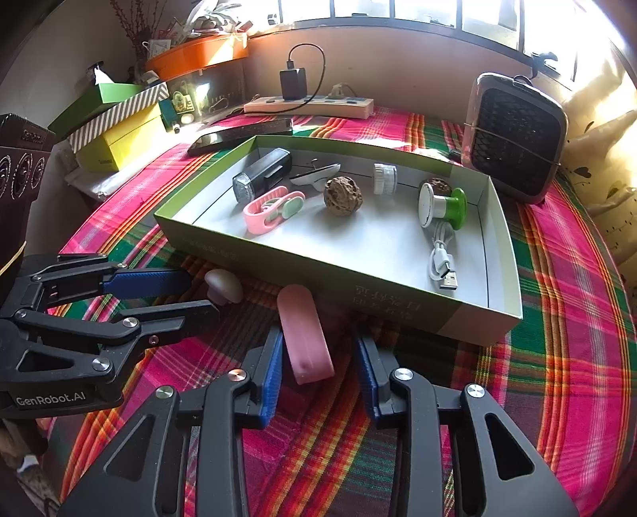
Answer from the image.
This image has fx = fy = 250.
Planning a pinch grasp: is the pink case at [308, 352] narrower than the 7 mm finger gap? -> Nope.
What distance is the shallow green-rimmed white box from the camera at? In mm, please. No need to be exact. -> The scene depth at the shallow green-rimmed white box is 159 mm.
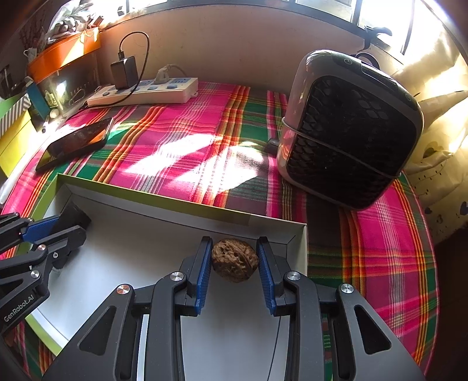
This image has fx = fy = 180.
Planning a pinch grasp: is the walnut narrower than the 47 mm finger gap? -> Yep.
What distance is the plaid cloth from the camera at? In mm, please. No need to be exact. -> The scene depth at the plaid cloth is 196 mm.
